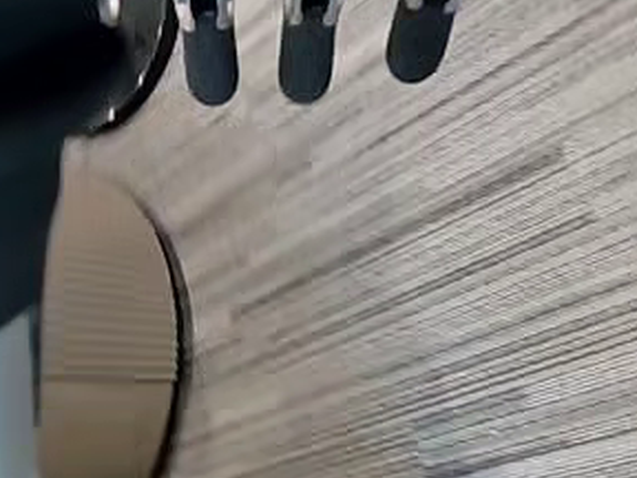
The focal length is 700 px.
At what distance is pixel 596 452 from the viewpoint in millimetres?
618

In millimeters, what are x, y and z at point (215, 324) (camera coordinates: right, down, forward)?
(-121, 101, 826)

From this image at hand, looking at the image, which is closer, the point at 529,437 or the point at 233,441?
the point at 529,437

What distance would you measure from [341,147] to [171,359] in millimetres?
329

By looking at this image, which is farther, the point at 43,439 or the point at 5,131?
the point at 43,439

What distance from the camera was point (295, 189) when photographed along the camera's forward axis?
800 mm

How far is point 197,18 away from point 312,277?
0.626 metres

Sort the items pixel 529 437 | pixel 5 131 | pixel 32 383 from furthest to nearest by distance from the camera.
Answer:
pixel 529 437 > pixel 32 383 > pixel 5 131

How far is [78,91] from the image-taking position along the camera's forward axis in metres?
0.063

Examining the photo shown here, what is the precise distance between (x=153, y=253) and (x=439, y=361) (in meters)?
0.392

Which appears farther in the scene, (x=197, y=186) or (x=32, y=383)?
(x=197, y=186)

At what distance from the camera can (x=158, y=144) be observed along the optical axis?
927mm

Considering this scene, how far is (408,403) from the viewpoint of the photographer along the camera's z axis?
0.698 m

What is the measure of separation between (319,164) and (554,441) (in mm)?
348

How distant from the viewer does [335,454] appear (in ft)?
2.379

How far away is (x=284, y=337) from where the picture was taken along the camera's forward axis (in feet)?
2.547

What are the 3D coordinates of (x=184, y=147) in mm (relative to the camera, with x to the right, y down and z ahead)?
(-173, -122, 900)

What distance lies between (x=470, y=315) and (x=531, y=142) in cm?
16.4

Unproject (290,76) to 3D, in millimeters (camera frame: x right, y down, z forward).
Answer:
(-8, -46, 199)

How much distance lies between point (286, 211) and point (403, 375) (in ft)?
0.727

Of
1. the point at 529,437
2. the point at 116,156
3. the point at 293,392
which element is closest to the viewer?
the point at 529,437

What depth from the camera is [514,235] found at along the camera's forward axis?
672 millimetres

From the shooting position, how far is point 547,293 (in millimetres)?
652
